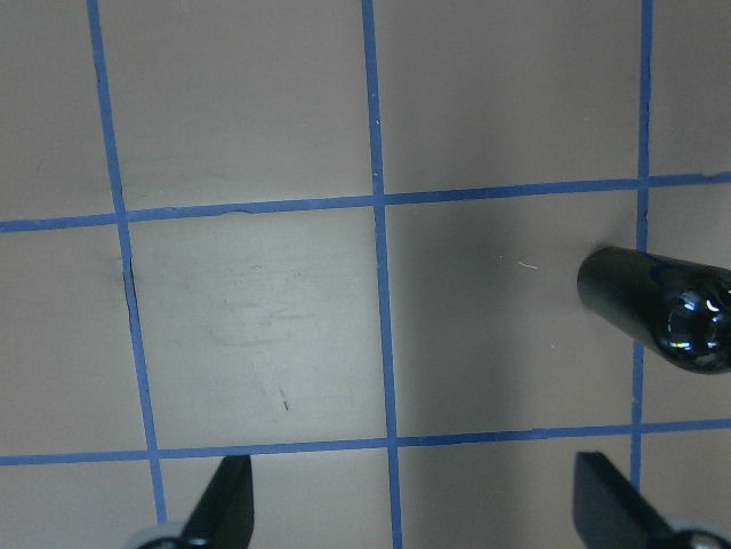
Q1. how far away is the bottle at pixel (x=671, y=303) from the camera in this shot
A1. Roughly 34.2 centimetres

Q2. What's the sideways correction so the jaws line up with the bottle at pixel (x=671, y=303)?
A2. 18.4 centimetres right

